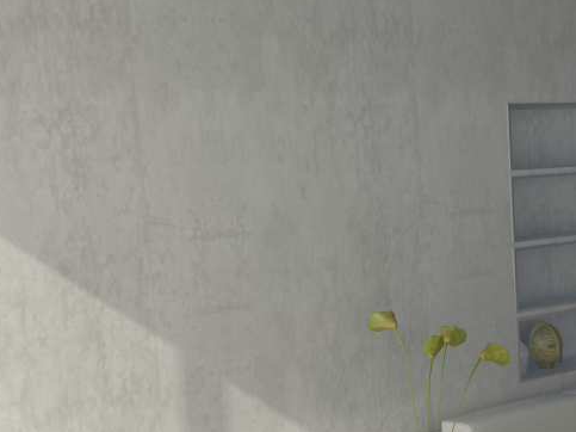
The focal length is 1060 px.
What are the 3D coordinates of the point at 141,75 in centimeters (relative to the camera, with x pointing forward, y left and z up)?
(292, 40, 38)

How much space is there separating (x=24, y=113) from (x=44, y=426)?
81 centimetres

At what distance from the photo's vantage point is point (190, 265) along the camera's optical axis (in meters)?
2.99

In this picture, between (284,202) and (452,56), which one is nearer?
(284,202)

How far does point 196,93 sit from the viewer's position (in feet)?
9.90

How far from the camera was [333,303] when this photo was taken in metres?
3.27

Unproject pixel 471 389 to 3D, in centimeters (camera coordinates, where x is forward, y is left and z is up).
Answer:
(360, -63, -60)

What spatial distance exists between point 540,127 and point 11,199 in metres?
2.20

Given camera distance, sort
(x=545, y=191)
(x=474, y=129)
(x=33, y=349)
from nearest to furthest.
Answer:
(x=33, y=349)
(x=474, y=129)
(x=545, y=191)

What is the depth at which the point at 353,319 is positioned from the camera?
3.32m

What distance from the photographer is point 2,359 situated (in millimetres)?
2687

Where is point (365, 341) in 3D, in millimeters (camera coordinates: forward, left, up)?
(3342, -247, -400)

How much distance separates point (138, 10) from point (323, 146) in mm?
700

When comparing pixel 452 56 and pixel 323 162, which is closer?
pixel 323 162

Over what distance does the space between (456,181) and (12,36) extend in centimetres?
155

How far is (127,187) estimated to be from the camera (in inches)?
114

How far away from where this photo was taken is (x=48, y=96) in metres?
2.77

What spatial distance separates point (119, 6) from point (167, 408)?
1101mm

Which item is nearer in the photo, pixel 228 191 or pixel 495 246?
pixel 228 191

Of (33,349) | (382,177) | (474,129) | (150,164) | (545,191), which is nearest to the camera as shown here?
(33,349)

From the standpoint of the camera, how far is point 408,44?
346 centimetres

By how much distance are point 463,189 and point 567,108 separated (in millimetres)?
807

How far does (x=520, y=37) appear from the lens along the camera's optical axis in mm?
3746
